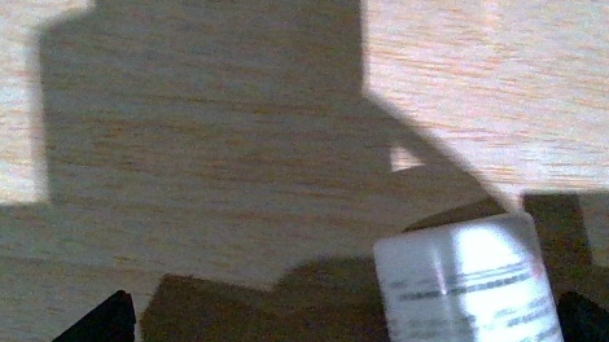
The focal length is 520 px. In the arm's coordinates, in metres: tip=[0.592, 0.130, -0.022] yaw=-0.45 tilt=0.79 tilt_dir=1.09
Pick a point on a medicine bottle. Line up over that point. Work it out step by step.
Medicine bottle: at (474, 333)
Spot straight below the gripper: (336, 313)
Gap right in the picture ≈ 0.021 m
Gap up in the picture ≈ -0.003 m
Picture right, in the arm's axes = (cos(yaw), sin(yaw)) = (cos(-0.45), sin(-0.45)) = (0.900, -0.435)
Picture up, in the arm's axes = (-sin(yaw), cos(yaw)) = (0.435, 0.900)
Move = gap right · picture right + gap up · picture up = 0.021 · (0.900, -0.435) + (-0.003) · (0.435, 0.900) = (0.018, -0.012) m
Goal = tip + move = (0.592, 0.130) + (0.018, -0.012) = (0.610, 0.118) m
Length of the move = √(0.018² + (-0.012)²) = 0.022 m
Already lined up (within 0.02 m)? 0.022 ≥ 0.02, so no
